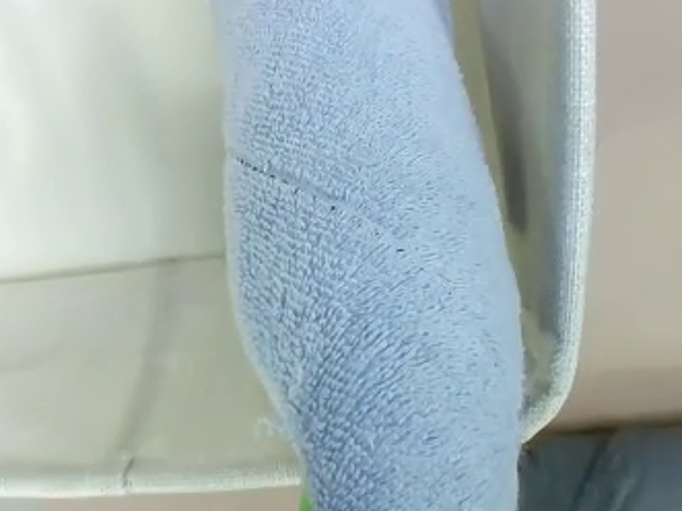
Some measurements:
<question>Which one is deeper in the image, the spot at <610, 419> or the spot at <435, 184>?</question>
<answer>the spot at <610, 419></answer>
<question>How far back from the lens is the spot at <612, 260>?</question>
<answer>approx. 35.2 cm</answer>
<question>i need the depth for the spot at <429, 376></question>
<answer>approx. 10.6 cm</answer>
<question>Please report the distance between the lens and the spot at <132, 134>.</question>
<answer>approx. 30.7 cm</answer>
<question>Depth-wise, the spot at <582, 470> or the spot at <551, 190>: which comes first?</question>
<answer>the spot at <551, 190></answer>
<question>What is the Euclidean distance between the spot at <612, 260> and the spot at <435, 184>?</question>
<answer>approx. 26.5 cm</answer>
